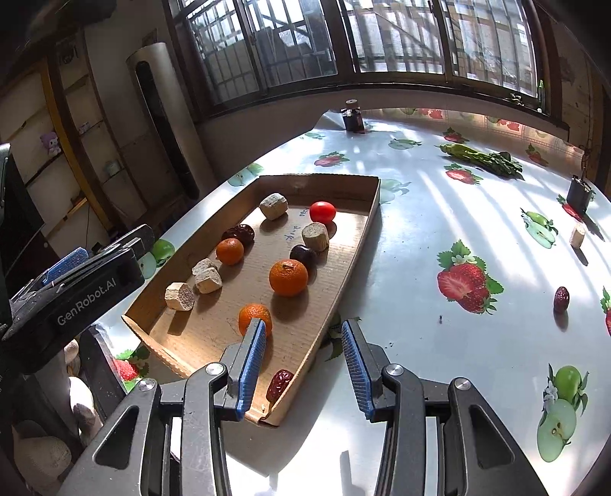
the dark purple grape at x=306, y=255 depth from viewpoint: 23 centimeters
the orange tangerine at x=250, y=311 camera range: 18 centimeters
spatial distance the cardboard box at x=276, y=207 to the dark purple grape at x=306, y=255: 11 centimeters
